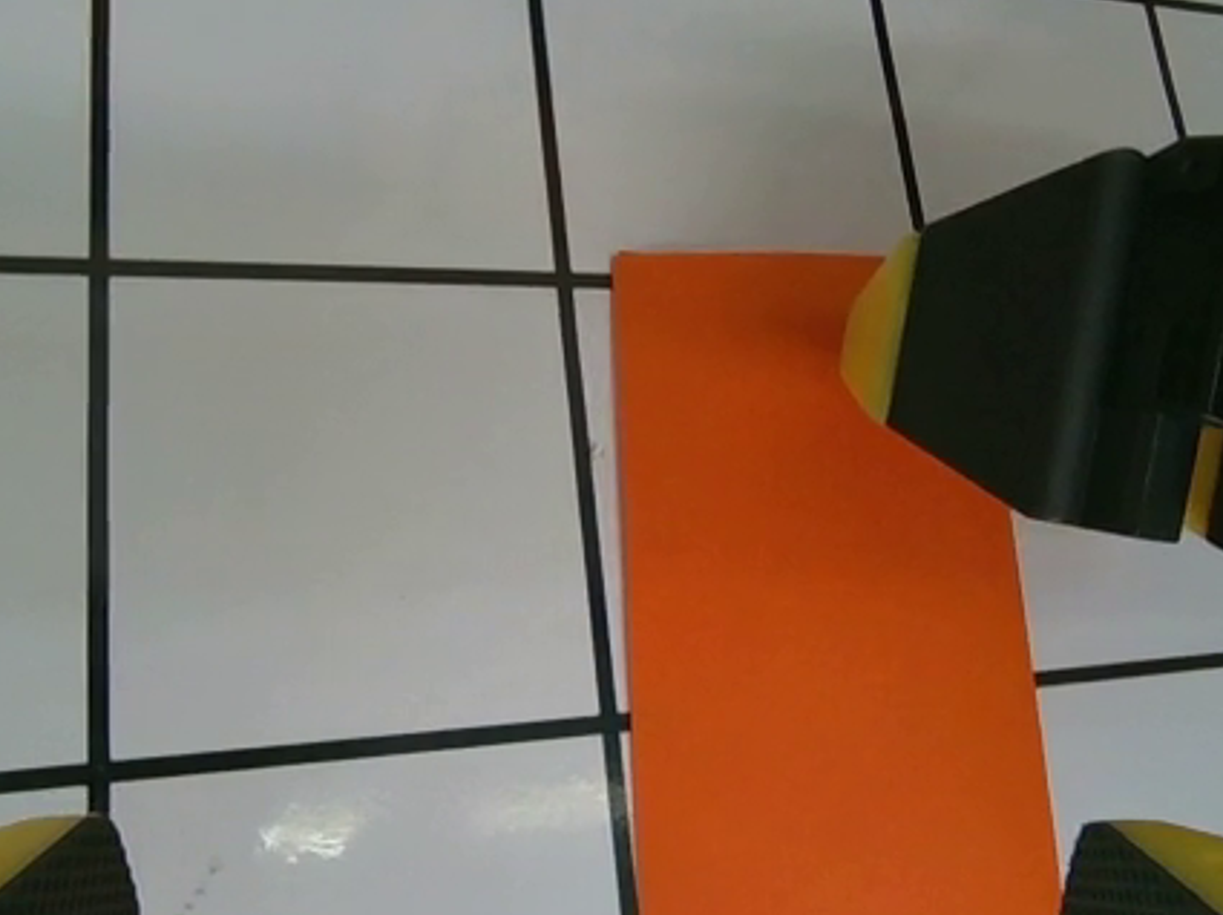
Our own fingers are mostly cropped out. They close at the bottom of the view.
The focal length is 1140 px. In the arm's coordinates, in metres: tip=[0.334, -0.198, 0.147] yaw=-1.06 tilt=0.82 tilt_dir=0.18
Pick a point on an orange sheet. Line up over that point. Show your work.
Orange sheet: at (838, 784)
Where the gripper would land: (357, 838)
Error right in the picture: about 0.105 m
Error up in the picture: about 0.011 m
Picture right, in the arm's axes = (cos(yaw), sin(yaw)) = (cos(-1.06), sin(-1.06)) = (0.489, -0.872)
Picture up, in the arm's axes = (-sin(yaw), cos(yaw)) = (0.872, 0.489)
Move = error right * picture right + error up * picture up = 0.105 * (0.489, -0.872) + 0.011 * (0.872, 0.489) = (0.061, -0.086) m
Target = tip + move = (0.334, -0.198) + (0.061, -0.086) = (0.395, -0.284) m
Distance to move = sqrt(0.061^2 + (-0.086)^2) = 0.105 m
Lined up to begin with (within 0.02 m)? 0.105 >= 0.02, so no
